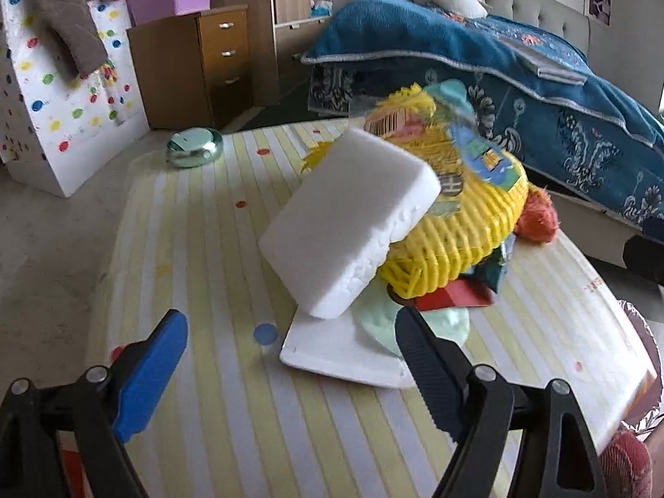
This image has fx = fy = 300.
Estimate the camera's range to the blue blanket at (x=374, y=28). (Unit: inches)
15.6 in.
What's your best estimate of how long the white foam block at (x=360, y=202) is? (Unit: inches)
4.0 in.
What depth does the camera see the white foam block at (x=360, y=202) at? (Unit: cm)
15.5 cm.
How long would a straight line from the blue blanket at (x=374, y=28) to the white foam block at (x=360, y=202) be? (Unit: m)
0.415 m.
